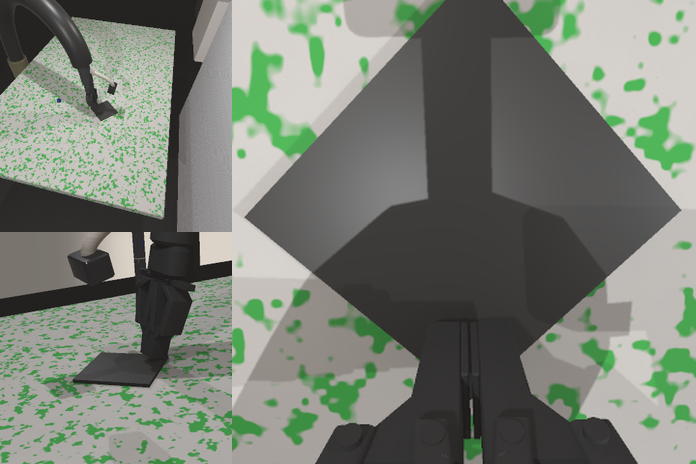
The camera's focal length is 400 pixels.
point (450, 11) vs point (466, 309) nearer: point (450, 11)
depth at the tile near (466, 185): 10.0 centimeters
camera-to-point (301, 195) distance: 9.7 centimeters
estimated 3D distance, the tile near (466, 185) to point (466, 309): 3.5 centimeters
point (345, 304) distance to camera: 11.1 centimeters
